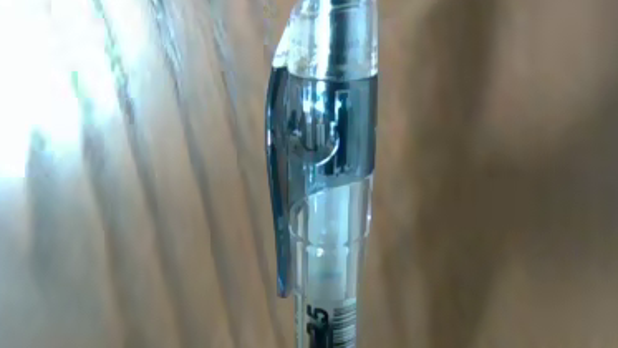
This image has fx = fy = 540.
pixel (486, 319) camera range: 141 mm
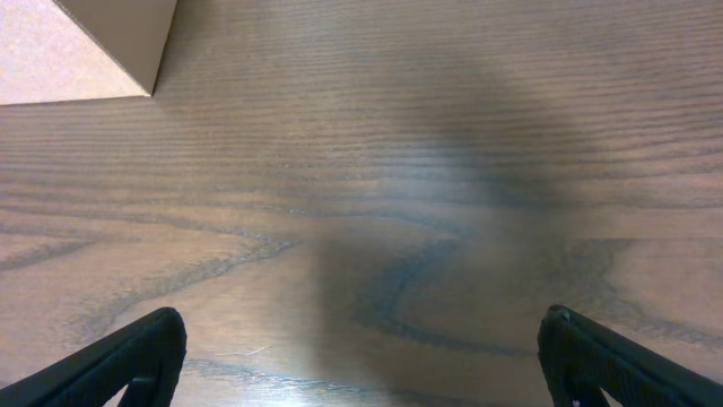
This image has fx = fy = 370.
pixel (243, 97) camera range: 223 mm
